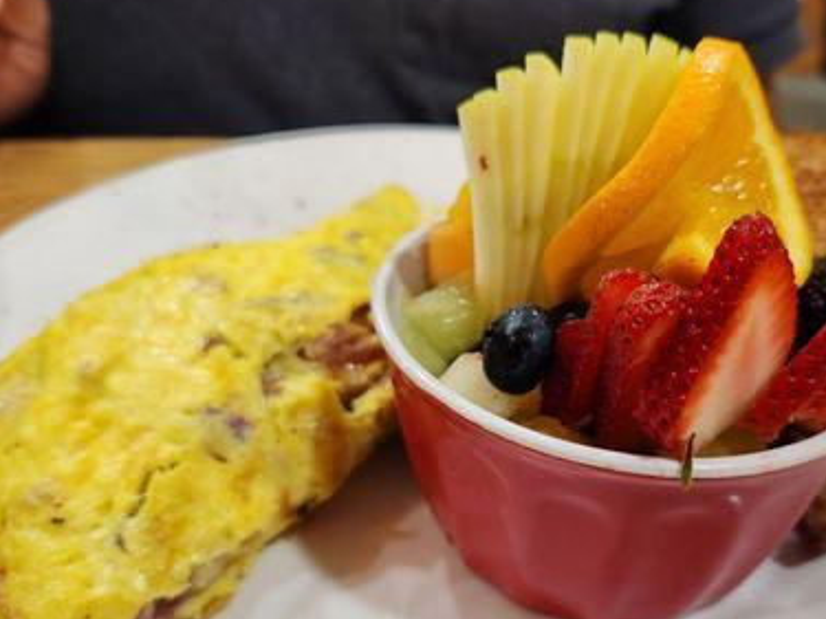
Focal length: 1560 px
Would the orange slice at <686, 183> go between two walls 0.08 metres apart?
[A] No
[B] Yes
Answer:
B
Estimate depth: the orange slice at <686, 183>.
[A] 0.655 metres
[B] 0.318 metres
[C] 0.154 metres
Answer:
B
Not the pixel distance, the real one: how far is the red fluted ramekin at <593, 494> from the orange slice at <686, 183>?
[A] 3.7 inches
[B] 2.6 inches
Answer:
B
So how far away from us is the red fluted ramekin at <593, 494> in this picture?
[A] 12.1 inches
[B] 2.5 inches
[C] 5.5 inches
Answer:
A
